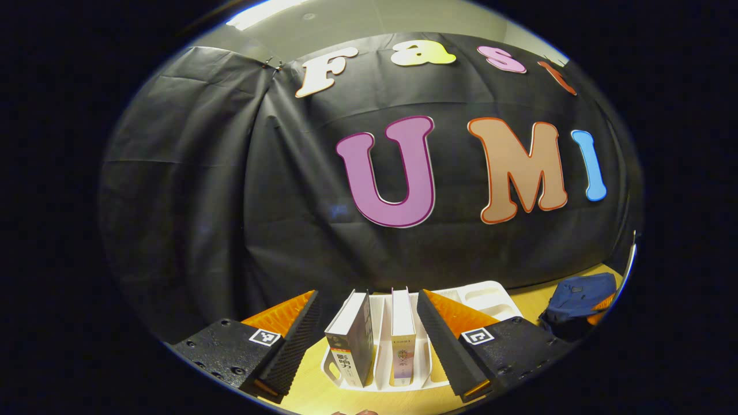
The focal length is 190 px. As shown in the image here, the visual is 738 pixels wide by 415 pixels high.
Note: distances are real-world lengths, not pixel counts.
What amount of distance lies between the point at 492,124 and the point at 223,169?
80.8 cm

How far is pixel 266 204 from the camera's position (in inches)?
20.70

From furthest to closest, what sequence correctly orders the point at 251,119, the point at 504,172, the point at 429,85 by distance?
the point at 251,119 → the point at 429,85 → the point at 504,172

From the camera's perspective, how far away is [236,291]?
1.397 feet

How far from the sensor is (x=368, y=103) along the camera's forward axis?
51.6 cm

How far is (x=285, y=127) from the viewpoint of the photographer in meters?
0.571

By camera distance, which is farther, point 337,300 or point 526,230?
point 337,300

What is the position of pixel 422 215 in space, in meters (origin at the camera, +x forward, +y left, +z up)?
(0.467, -0.143, -0.014)

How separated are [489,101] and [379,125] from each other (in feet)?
1.197

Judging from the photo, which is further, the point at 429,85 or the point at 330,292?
the point at 330,292

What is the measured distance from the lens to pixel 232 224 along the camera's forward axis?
455 mm

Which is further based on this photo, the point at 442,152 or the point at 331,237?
the point at 331,237

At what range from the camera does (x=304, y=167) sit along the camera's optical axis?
1.877ft

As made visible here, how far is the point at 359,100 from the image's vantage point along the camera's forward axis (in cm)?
52.7

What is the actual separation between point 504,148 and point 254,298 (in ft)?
2.980

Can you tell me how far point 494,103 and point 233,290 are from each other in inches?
40.75

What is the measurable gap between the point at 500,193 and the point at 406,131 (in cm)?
30.4

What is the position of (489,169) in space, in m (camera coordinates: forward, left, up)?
(0.386, -0.307, 0.120)

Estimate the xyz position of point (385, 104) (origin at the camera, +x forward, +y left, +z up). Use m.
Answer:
(0.496, -0.054, 0.383)

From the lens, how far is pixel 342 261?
1.968 ft

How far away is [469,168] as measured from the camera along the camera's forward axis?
411mm

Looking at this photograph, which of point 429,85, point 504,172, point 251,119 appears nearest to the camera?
point 504,172

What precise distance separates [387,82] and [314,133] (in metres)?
0.336
